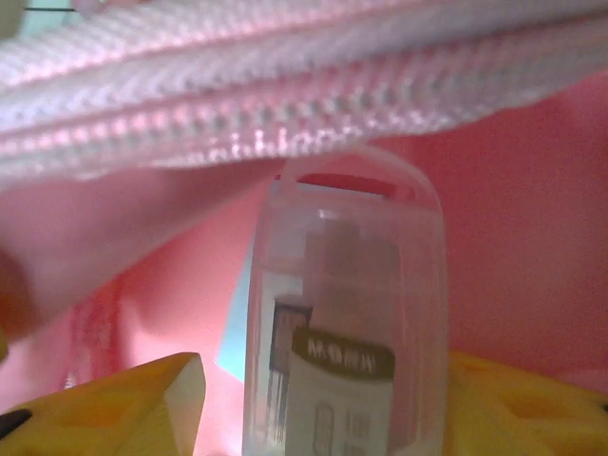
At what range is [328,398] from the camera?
0.067 meters

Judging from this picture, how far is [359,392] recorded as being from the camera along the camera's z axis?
2.64 inches

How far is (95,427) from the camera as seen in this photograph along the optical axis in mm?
60

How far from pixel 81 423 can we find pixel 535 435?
2.97 inches

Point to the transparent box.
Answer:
(342, 314)

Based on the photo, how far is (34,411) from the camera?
0.211 ft

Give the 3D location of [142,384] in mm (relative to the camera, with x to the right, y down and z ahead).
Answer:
(-32, 30, 73)

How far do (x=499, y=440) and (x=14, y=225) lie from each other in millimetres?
87

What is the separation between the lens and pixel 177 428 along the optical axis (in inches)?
3.02

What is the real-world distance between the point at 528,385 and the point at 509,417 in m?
0.014

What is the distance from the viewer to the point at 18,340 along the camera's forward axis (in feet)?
0.215

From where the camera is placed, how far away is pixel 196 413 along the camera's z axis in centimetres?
8.9

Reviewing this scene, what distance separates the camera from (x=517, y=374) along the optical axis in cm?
7.3

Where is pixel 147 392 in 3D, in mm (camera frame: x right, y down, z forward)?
(-29, 30, 70)
